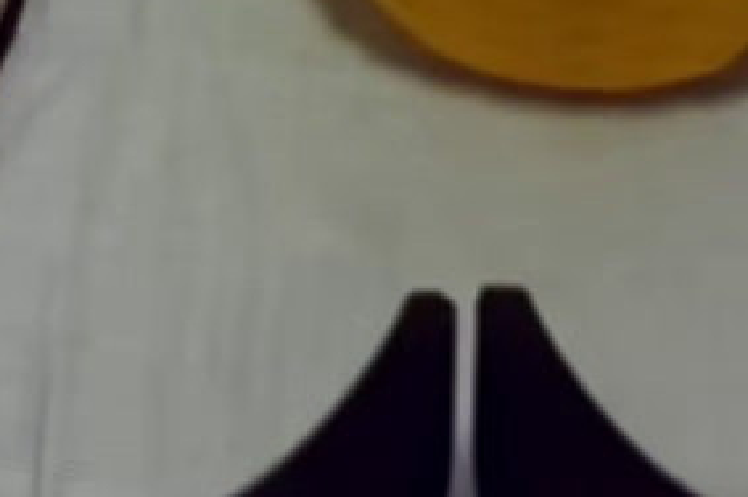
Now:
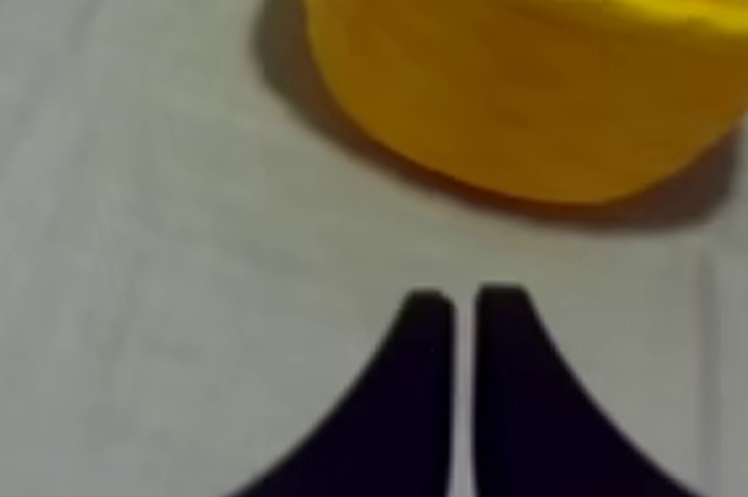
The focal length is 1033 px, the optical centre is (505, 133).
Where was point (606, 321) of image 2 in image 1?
[726, 202]
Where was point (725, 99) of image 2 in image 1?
out of view
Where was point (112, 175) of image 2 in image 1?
[203, 173]
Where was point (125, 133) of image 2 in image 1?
[206, 123]
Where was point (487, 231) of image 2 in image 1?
[589, 131]
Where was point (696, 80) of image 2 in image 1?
out of view
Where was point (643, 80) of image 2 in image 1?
out of view
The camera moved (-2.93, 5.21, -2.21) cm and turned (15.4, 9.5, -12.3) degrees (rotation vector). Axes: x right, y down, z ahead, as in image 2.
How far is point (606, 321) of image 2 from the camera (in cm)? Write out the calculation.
In image 1: (726, 202)
Lens distortion: small
Without the rotation = (726, 202) rotated by (-15.4, -9.5, 12.3) degrees = (509, 517)
Disparity in y = 517 − 321 = 196 px
Pixels from centre = 517 − 133 = 384 px
Depth = (focal length × move down − pixels from centre × move ahead) / disparity = (1033 × 5.21 − 384 × (-2.21)) / 196 = (5381.93 − (-848.64)) / 196 = 6230.57 / 196 = 31.8 cm
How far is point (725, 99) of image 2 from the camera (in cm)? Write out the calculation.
In image 1: out of view, so can't triangulate
Depth ≈ 29.5 cm
